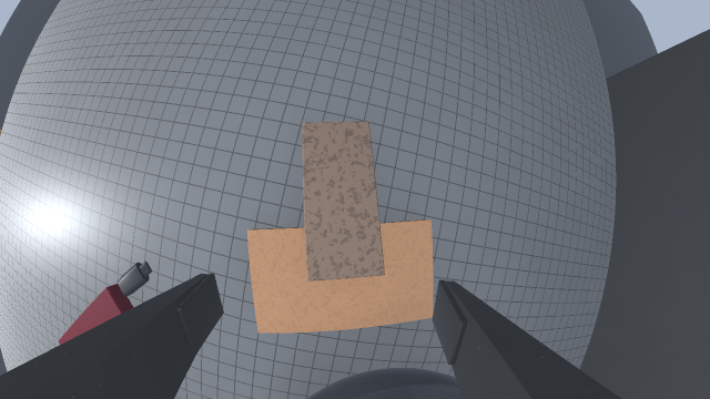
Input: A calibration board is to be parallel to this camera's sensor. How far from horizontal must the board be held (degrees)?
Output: 9
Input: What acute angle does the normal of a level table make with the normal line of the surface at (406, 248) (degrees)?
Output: 0
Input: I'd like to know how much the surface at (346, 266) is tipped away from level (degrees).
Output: 11
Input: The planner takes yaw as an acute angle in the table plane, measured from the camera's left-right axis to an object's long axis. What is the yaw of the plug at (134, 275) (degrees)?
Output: 34
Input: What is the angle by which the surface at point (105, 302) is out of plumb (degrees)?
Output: 89
